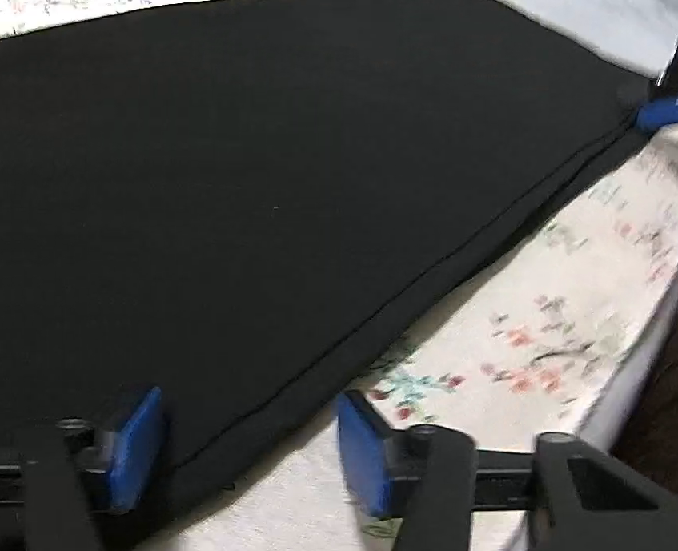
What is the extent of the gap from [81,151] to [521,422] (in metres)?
0.181

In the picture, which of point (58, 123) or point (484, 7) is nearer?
point (58, 123)

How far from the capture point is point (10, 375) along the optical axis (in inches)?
5.41

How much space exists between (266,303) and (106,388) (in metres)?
0.055

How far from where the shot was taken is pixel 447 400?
16.6cm

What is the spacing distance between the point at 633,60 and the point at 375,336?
1.549ft

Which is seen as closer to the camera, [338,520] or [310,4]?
[338,520]

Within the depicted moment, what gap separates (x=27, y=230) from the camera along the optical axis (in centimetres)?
17.2

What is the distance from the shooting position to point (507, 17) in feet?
1.411

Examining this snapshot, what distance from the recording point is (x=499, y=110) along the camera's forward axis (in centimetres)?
30.0

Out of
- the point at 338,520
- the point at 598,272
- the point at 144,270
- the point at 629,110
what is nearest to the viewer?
the point at 338,520

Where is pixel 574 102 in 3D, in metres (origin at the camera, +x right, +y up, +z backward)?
(0.151, 0.105, -0.337)

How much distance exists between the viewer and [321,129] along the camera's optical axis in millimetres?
248

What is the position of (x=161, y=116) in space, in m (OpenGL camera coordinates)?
(-0.073, 0.066, -0.230)

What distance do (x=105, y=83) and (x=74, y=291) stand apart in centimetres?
12.5

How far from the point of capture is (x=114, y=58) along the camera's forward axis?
25.7cm

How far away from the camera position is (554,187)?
25.7 centimetres

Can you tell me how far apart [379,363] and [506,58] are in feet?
0.884

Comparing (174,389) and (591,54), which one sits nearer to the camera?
(174,389)

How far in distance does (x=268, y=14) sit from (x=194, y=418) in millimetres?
268

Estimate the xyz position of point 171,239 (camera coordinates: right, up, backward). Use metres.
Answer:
(-0.054, 0.011, -0.184)

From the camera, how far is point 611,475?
84mm

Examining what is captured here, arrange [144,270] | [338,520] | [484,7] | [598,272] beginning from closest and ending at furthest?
[338,520] → [144,270] → [598,272] → [484,7]
